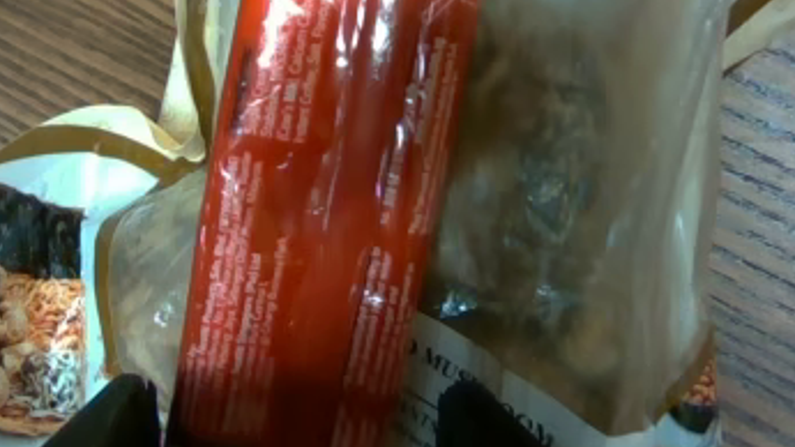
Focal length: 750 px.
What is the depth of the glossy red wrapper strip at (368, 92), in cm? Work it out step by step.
Physical size ≈ 2.7 cm
Edge pixels: (231, 62), (455, 112)
Size in pixels = √((455 - 231)² + (112 - 62)²) = 230 px
Distance = focal length · physical size / size in pixels = 750 · 2.7 / 230 = 8.8 cm
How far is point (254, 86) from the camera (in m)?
0.09
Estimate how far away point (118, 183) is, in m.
0.12
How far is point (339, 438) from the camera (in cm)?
8.9
